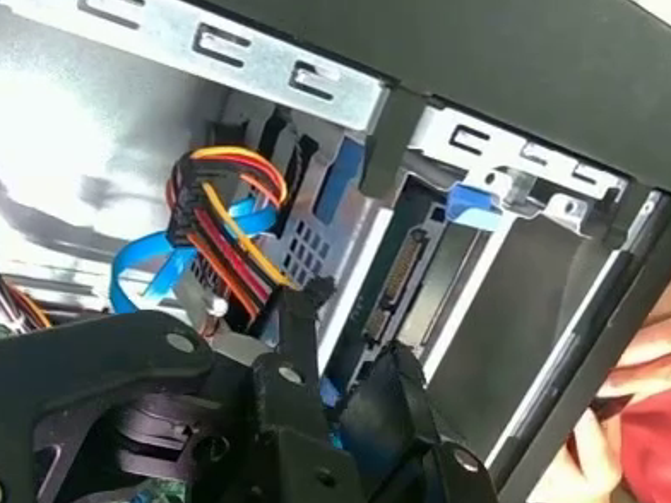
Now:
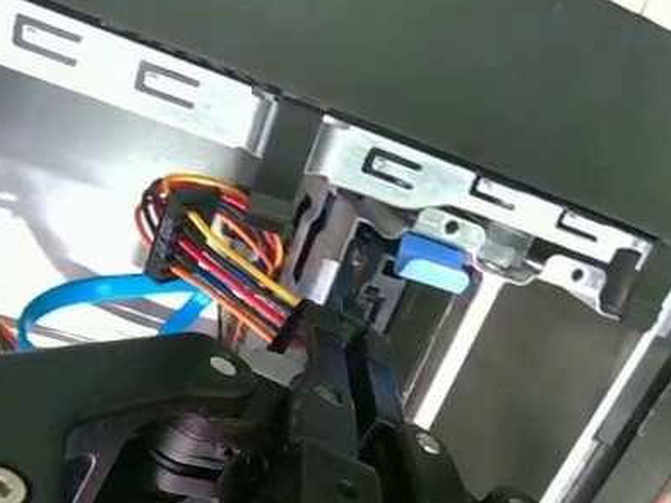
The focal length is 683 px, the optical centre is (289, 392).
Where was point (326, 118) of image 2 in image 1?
[429, 103]
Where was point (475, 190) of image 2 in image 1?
[523, 152]
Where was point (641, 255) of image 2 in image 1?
[619, 191]
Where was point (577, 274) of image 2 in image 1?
[569, 207]
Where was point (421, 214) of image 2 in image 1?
[472, 171]
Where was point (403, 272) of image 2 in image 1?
[451, 218]
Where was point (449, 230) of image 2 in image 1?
[488, 181]
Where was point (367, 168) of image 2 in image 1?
[452, 141]
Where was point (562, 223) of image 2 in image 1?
[575, 172]
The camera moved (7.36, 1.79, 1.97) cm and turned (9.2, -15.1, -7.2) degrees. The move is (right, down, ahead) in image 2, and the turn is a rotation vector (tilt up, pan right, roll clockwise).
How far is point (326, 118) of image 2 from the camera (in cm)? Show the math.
Match in image 1: (429, 103)
Lens distortion: small
Without the rotation = (429, 103) rotated by (-9.2, 15.1, 7.2) degrees = (650, 235)
Disparity in x = 650 - 326 = 324 px
Pixels from centre = 650 - 289 = 361 px
Depth = (focal length * move right - pixels from centre * move ahead) / disparity = (683 * 7.36 - 361 * 1.97) / 324 = (5026.88 - 711.17) / 324 = 4315.71 / 324 = 13.3 cm
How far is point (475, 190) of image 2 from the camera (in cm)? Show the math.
Match in image 1: (523, 152)
Lens distortion: small
Without the rotation = (523, 152) rotated by (-9.2, 15.1, 7.2) degrees = (760, 291)
Disparity in x = 760 - 475 = 285 px
Pixels from centre = 760 - 289 = 471 px
Depth = (focal length * move right - pixels from centre * move ahead) / disparity = (683 * 7.36 - 471 * 1.97) / 285 = (5026.88 - 927.87) / 285 = 4099.01 / 285 = 14.4 cm
